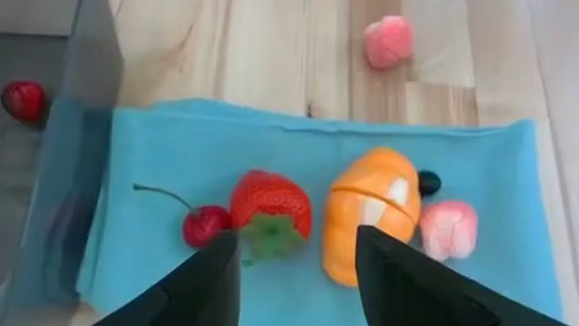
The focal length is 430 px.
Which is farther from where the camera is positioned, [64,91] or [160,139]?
[160,139]

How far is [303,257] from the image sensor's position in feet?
0.708

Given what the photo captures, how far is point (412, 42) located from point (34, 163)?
24.0 centimetres

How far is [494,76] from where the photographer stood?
28.1 centimetres

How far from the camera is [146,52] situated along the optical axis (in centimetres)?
26.3

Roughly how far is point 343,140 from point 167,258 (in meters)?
0.112

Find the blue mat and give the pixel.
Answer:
(307, 314)

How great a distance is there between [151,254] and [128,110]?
0.240ft

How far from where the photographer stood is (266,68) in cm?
26.7

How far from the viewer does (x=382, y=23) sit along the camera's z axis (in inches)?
10.21

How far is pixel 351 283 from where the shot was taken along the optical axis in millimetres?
209

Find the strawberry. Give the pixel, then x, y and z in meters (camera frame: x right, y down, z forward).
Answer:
(270, 205), at (-0.009, 0.019, 0.192)

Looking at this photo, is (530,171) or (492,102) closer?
(530,171)

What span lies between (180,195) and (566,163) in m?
0.222

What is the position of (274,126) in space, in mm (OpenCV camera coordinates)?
(-9, -20, 235)

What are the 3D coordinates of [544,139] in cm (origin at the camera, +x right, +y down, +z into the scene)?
(15.1, -1.4, 26.8)

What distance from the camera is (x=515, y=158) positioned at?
23.6cm

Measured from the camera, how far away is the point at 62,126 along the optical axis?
0.538 ft

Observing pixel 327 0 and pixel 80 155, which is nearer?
pixel 80 155
